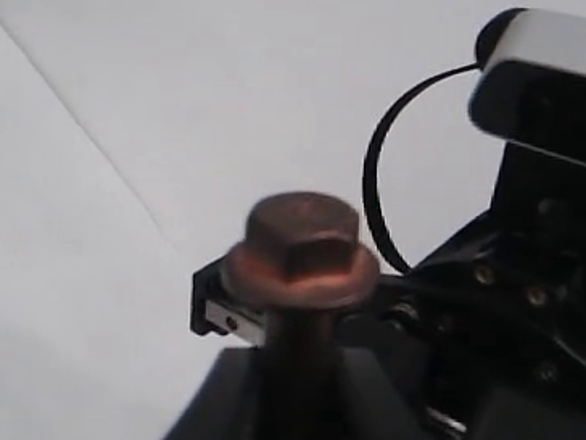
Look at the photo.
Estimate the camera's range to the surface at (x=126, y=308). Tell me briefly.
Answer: 61.4 cm, roughly.
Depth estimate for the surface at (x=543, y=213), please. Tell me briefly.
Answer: Looks like 20.5 cm.
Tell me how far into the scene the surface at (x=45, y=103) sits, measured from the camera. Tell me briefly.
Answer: About 74.1 cm from the camera.
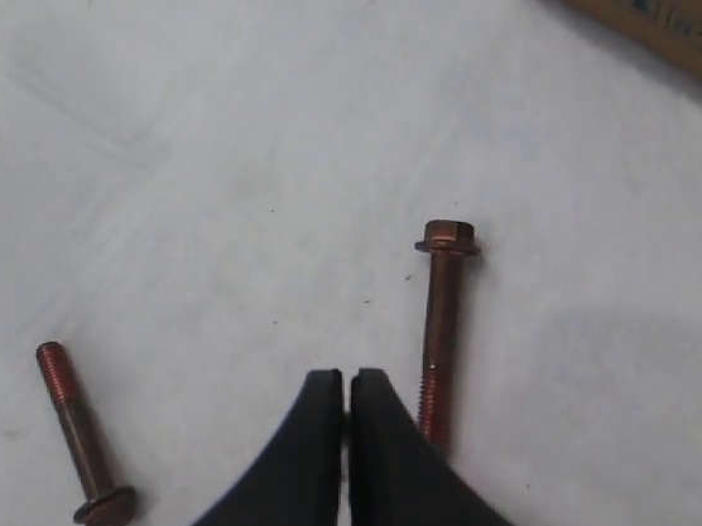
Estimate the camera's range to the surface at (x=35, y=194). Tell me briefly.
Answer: 27.3 cm, roughly.
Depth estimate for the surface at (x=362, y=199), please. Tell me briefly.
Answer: Looks like 22.4 cm.
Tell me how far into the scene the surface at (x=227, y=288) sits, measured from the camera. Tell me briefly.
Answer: About 23.4 cm from the camera.
